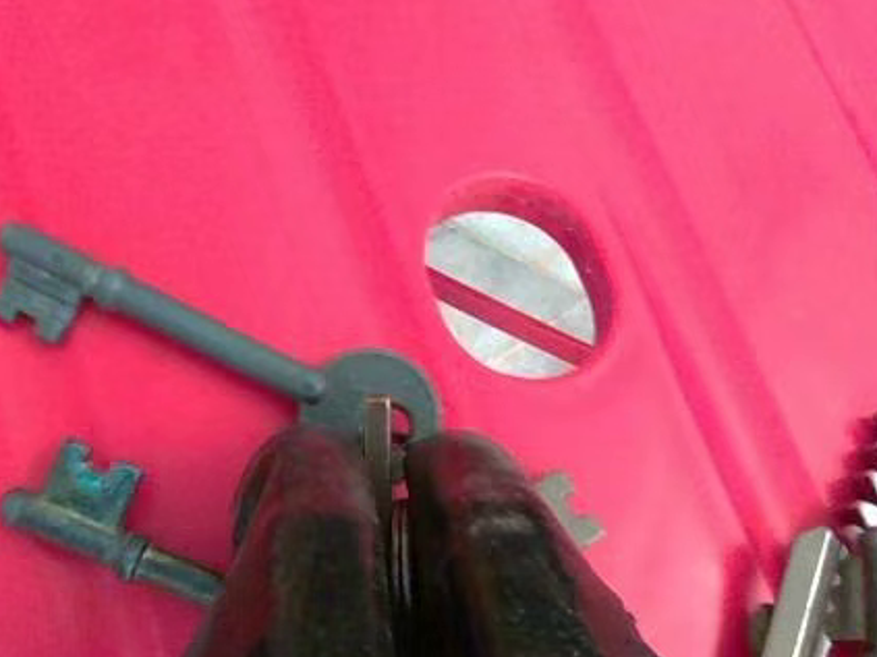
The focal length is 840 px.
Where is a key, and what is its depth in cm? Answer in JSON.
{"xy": [48, 282], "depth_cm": 11.4}
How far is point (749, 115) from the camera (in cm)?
15.2
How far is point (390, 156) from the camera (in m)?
0.134
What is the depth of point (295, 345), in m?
0.123
